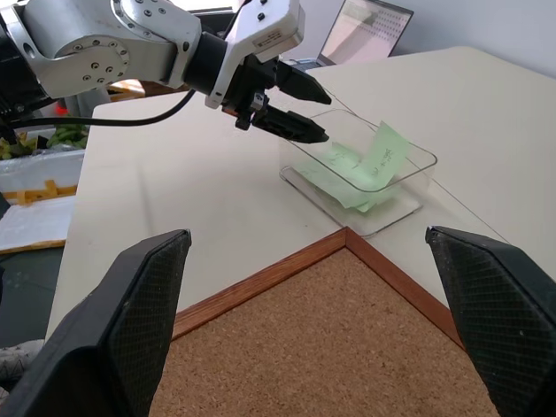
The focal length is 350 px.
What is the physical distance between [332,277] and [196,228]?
0.453 ft

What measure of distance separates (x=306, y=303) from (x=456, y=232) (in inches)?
6.90

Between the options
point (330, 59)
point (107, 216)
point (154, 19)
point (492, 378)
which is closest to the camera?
point (492, 378)

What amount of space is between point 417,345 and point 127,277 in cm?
21.4

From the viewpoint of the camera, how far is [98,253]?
31.2 cm

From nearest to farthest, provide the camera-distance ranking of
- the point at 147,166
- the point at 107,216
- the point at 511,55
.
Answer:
the point at 107,216
the point at 147,166
the point at 511,55

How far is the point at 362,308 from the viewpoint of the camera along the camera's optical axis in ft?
0.824

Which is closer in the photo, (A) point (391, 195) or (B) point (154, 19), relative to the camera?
(B) point (154, 19)

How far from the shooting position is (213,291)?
10.73 inches

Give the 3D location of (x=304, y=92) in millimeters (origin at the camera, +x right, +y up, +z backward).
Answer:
(25, 110, -330)

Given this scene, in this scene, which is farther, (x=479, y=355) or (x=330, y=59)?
(x=330, y=59)

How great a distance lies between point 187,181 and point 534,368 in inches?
14.49

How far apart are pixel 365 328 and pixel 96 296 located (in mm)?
208

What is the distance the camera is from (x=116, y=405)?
0.062 meters

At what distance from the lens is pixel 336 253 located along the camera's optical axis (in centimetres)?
29.3

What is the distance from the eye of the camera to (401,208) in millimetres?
349

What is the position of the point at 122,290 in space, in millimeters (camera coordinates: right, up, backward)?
(-30, -16, -66)

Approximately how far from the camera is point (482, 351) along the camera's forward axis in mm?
76

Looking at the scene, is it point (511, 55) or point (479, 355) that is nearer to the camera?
point (479, 355)

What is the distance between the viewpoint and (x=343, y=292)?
263 mm

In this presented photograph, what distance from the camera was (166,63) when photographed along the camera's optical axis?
26.6 centimetres

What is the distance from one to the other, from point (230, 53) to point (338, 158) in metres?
0.200

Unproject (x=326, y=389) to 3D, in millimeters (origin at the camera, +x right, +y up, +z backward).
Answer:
(29, -108, -208)
